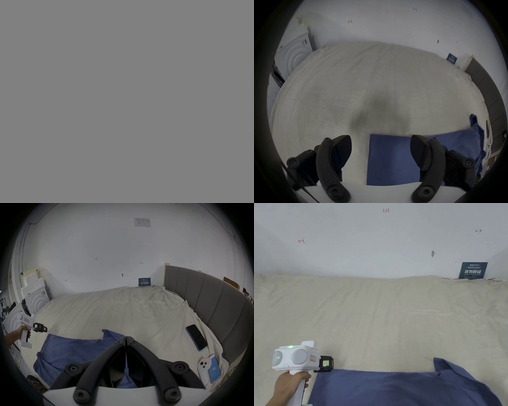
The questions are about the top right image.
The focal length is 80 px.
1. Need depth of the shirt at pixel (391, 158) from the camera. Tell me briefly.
It's 0.130 m away.
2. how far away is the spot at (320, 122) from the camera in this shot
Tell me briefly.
Roughly 0.159 m from the viewpoint.
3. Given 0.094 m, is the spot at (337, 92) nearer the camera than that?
Nope
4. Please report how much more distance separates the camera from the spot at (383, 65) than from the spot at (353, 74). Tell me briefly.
Around 0.044 m, I think.
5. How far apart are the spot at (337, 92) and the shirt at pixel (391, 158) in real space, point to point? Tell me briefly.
I get 0.237 m.
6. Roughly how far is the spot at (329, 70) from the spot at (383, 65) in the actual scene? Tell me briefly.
The distance is about 0.252 m.
